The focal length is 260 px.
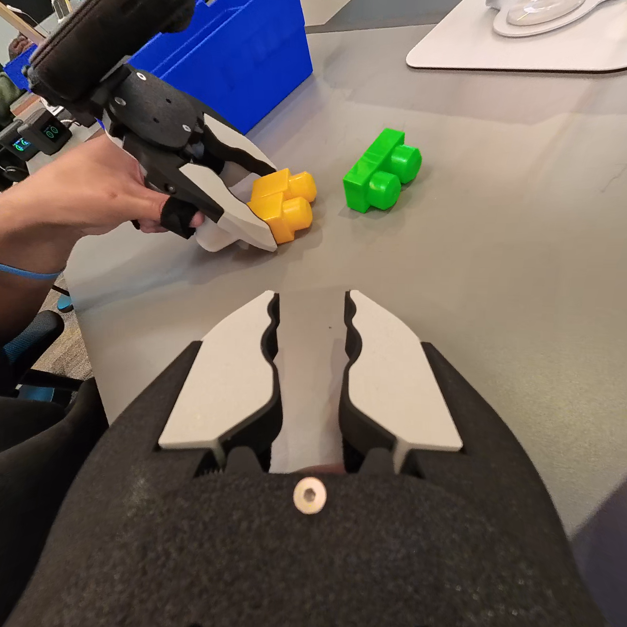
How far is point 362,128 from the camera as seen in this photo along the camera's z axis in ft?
0.954

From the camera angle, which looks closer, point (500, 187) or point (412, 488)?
point (412, 488)

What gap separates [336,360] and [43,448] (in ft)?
0.841

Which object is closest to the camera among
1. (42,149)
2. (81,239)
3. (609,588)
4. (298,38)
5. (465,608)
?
(465,608)

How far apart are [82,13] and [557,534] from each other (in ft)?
0.886

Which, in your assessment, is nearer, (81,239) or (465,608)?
(465,608)

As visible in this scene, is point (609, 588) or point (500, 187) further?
point (500, 187)

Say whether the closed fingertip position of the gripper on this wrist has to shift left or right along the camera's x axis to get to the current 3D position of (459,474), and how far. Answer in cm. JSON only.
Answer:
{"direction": "right", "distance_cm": 3.2}

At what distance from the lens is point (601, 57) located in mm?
214

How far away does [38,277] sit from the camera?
0.819 feet

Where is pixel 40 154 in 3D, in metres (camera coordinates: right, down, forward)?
(-0.686, -0.400, 0.660)

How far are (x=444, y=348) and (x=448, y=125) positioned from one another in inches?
8.69

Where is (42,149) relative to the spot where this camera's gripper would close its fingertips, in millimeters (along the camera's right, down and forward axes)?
(-619, -364, 457)

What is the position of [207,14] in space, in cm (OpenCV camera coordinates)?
(-17.0, -48.0, 42.3)

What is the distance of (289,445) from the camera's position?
167mm

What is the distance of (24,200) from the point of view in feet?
0.670

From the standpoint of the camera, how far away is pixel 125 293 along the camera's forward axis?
0.307 meters

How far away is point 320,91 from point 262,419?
44.9 cm

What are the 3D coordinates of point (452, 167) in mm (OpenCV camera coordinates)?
(118, -124, 223)

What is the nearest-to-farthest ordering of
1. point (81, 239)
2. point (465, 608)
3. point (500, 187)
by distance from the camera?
1. point (465, 608)
2. point (500, 187)
3. point (81, 239)

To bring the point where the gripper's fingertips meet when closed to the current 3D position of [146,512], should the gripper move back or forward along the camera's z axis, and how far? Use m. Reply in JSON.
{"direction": "back", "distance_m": 0.097}

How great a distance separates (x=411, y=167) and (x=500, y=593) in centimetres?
24.5

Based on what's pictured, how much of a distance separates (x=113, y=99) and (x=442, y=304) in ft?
0.820

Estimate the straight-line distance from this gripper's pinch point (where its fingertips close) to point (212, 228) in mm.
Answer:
137

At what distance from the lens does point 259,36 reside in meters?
0.321

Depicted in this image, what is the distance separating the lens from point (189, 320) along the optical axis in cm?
25.0

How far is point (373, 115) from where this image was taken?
296 millimetres
